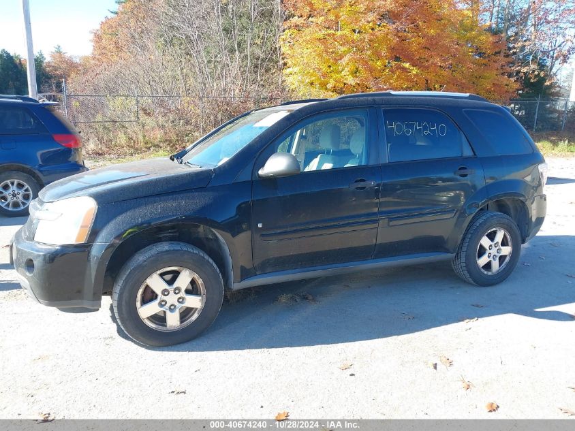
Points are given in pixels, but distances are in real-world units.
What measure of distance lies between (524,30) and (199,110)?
21.7 meters

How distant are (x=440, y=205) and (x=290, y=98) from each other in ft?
49.3

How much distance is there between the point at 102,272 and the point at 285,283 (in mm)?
2048

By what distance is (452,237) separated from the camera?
4784 mm

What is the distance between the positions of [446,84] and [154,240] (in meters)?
15.9

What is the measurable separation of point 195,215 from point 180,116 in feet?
48.9

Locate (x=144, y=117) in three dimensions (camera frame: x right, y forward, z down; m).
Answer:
(-5.19, 17.82, -3.57)

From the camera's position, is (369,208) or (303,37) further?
(303,37)

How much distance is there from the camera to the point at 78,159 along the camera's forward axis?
27.1ft

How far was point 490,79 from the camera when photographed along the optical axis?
68.9ft

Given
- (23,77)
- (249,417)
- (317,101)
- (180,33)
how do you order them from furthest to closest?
(23,77) → (180,33) → (317,101) → (249,417)

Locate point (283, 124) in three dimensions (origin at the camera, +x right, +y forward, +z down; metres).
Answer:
(-0.03, 4.12, -0.76)

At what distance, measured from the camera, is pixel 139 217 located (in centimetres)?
357

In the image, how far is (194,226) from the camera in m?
3.82

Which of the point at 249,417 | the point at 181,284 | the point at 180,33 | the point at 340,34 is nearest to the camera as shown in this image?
the point at 249,417

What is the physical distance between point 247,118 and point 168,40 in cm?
2190

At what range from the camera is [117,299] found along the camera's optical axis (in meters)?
3.54

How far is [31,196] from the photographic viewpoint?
26.5ft

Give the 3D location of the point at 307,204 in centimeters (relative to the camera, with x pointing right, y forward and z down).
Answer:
(17, 406, -9)

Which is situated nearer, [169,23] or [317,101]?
[317,101]

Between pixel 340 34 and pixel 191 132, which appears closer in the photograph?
pixel 340 34

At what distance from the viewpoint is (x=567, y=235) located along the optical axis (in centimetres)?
706

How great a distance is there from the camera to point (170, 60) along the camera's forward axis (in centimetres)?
2158
